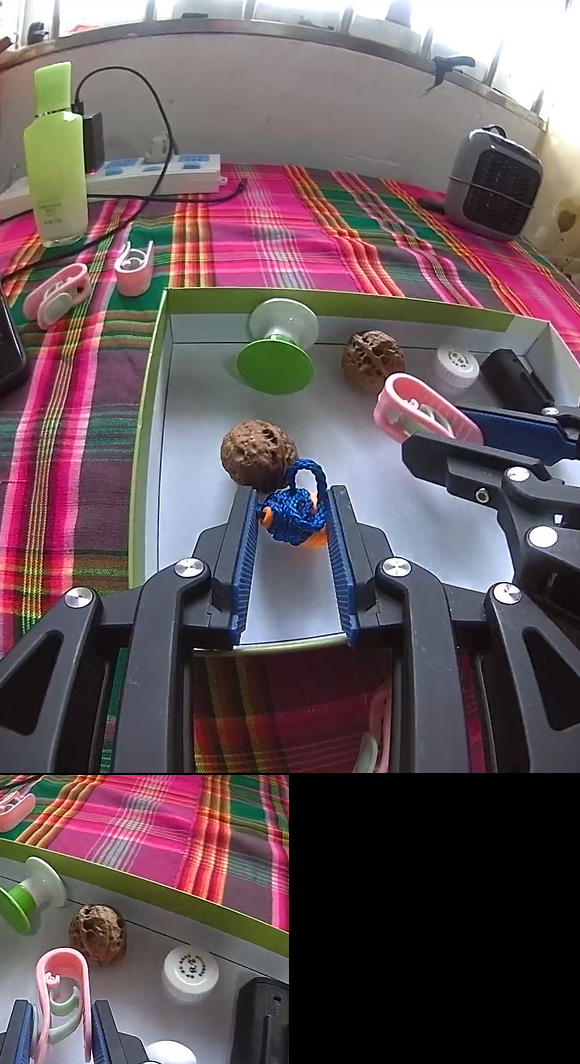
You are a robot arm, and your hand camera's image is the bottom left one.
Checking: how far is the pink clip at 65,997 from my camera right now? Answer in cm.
roughly 12.5 centimetres
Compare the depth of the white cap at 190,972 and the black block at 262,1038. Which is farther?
the white cap
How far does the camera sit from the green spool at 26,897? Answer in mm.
roughly 155 millimetres
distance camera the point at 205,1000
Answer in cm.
roughly 15.4 centimetres
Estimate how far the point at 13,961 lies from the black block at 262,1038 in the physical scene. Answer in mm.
roughly 131 millimetres
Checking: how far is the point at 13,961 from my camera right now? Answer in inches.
roughly 6.2 inches
